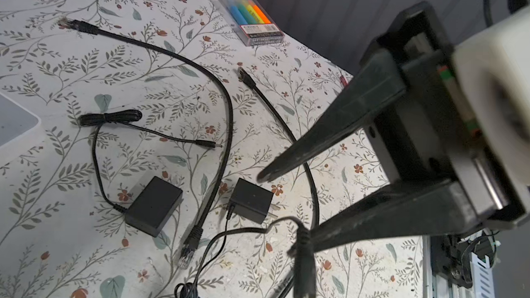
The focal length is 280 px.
A grasp on the black adapter seen at [147, 215] requires a jaw opening of about 3.8cm.
The black adapter seen at [147, 215] sits 28.3cm from the camera.
